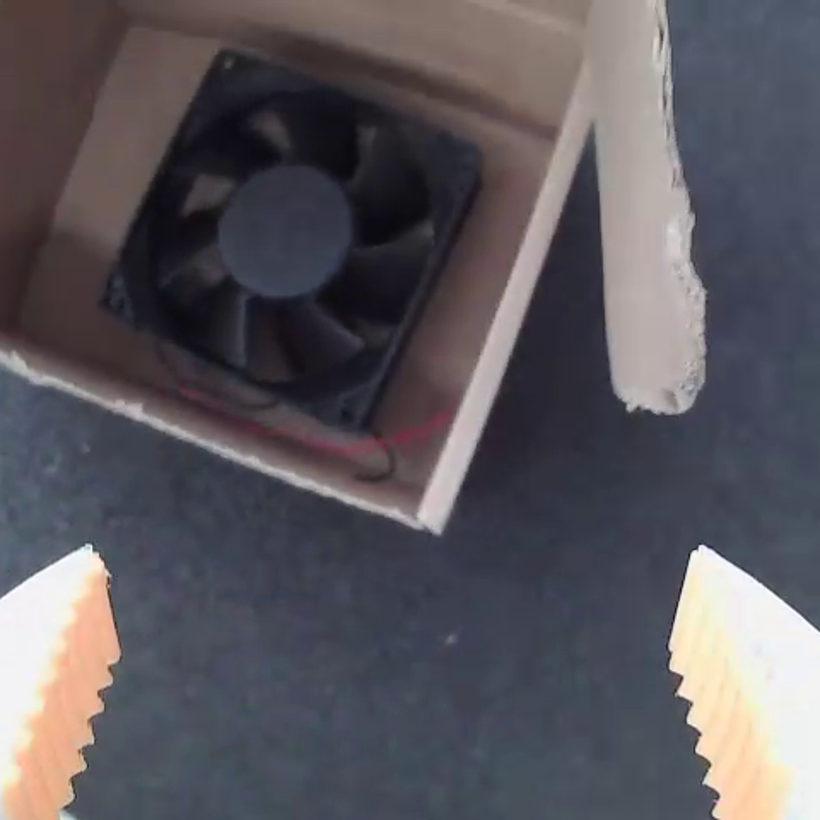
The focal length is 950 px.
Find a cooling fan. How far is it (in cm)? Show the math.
Location: (289, 258)
Edges: (228, 371), (356, 97)
Size in the image = √((356 − 228)² + (371 − 97)²) = 302 px
Real size ≈ 9.4 cm
Depth = focal length × real size / size in the image = 950 × 9.4 / 302 = 29.6 cm
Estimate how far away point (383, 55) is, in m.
0.280
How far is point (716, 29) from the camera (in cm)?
29.3
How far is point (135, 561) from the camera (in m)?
0.312
